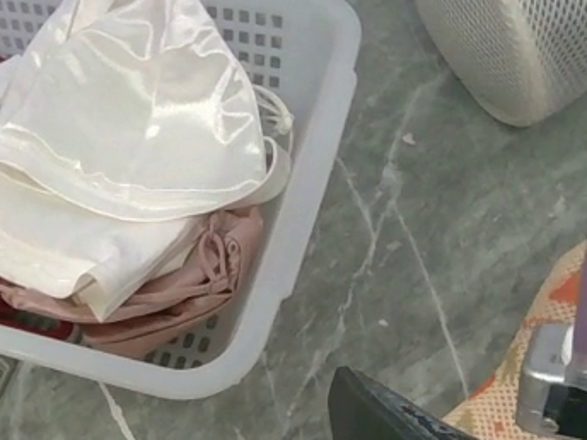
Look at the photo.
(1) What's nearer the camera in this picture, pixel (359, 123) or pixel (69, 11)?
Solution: pixel (69, 11)
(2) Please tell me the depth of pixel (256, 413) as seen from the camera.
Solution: 413 mm
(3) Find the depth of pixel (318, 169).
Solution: 380 mm
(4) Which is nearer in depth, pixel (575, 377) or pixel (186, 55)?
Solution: pixel (575, 377)
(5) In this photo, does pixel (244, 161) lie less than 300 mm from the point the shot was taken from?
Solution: nope
